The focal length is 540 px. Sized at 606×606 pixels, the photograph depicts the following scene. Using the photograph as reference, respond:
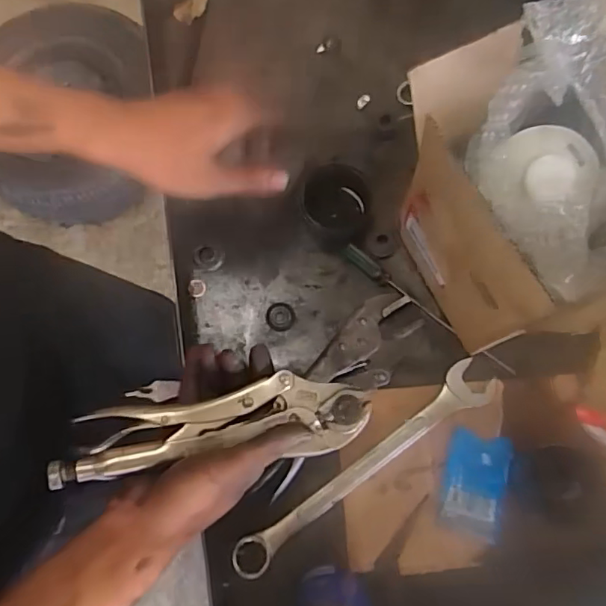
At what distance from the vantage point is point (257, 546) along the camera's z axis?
1.519ft

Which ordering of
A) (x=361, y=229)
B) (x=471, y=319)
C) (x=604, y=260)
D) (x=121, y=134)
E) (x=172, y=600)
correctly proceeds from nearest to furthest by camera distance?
1. (x=604, y=260)
2. (x=121, y=134)
3. (x=471, y=319)
4. (x=361, y=229)
5. (x=172, y=600)

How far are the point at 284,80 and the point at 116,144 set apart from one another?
0.871 feet

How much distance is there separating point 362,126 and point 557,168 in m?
0.258

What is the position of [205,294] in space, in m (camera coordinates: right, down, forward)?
(-0.093, -0.008, 0.519)

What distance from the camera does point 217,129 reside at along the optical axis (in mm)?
376

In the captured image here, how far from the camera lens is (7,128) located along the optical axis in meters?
0.339

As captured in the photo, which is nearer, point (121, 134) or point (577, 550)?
point (121, 134)

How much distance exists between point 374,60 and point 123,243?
103.9 cm

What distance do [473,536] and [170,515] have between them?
0.873ft

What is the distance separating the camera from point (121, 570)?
13.10 inches

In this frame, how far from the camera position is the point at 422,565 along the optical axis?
458 millimetres

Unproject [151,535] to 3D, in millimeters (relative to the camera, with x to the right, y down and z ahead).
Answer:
(-94, 144, 340)

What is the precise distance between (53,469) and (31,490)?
3.2 centimetres

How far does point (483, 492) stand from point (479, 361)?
11.3 centimetres

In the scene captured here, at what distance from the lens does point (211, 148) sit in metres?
0.378

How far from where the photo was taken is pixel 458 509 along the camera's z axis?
1.538ft

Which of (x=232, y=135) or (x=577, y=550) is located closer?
(x=232, y=135)

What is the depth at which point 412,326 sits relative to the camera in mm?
495

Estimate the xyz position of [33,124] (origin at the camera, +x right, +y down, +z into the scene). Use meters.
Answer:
(-0.170, -0.113, 0.342)

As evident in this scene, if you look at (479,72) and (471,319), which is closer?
(479,72)

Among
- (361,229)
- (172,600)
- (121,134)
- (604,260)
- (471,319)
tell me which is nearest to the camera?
(604,260)

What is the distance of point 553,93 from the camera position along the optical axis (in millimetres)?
317
